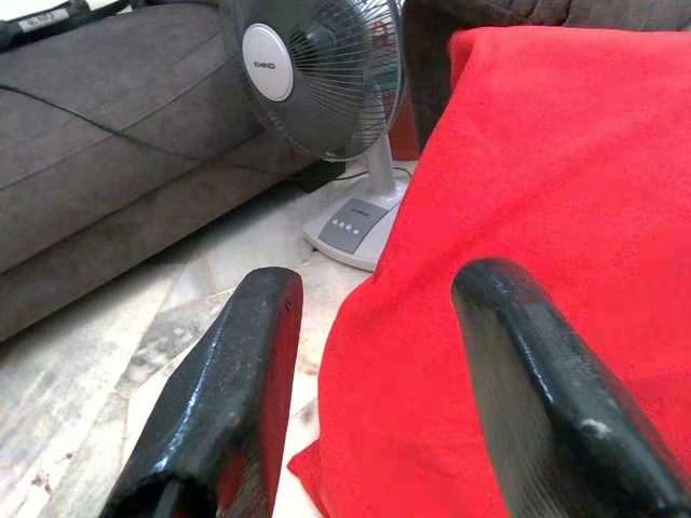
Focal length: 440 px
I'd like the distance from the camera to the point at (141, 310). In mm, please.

Around 867 millimeters.

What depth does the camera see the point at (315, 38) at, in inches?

Somewhere near 23.0 inches.

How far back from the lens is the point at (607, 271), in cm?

It's 25.8 centimeters away.

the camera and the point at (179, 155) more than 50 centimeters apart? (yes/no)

Yes.

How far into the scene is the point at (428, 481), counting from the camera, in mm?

It's about 346 millimeters away.

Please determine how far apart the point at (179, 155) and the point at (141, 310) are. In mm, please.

Straight line: 321 millimeters.

